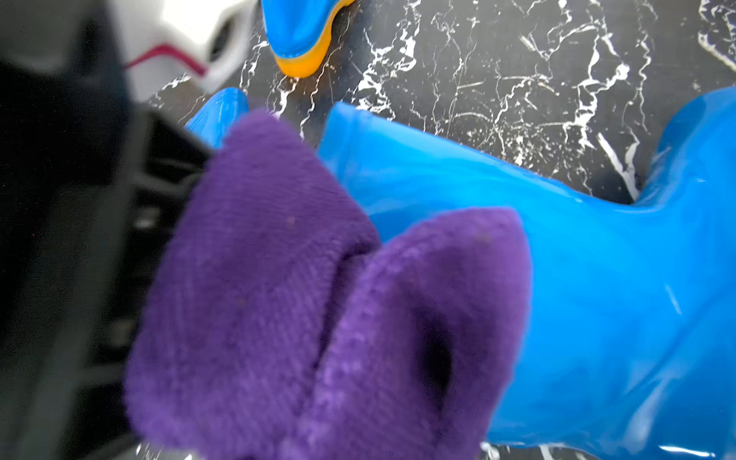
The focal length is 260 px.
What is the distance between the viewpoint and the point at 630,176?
22.8cm

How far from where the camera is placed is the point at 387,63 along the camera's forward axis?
0.31 meters

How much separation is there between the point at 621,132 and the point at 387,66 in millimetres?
242

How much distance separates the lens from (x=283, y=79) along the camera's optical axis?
31.8 centimetres

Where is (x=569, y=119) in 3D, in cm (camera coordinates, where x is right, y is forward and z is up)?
(20.9, 25.4, 10.5)

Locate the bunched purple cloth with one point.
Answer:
(318,299)

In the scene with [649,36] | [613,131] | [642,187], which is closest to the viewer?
[642,187]

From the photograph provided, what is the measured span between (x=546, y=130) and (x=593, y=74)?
0.08 m

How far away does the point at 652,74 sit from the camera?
0.26m

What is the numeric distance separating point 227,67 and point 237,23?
16 millimetres

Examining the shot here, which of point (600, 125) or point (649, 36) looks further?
point (649, 36)

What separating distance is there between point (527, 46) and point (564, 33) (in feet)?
0.14

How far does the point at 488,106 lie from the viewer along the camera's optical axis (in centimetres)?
27.0

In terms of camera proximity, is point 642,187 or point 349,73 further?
point 349,73

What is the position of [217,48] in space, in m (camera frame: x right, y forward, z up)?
(-0.050, 0.092, 0.062)

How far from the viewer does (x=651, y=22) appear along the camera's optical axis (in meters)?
0.28

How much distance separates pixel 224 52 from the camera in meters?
0.10

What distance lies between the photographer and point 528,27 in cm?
29.8
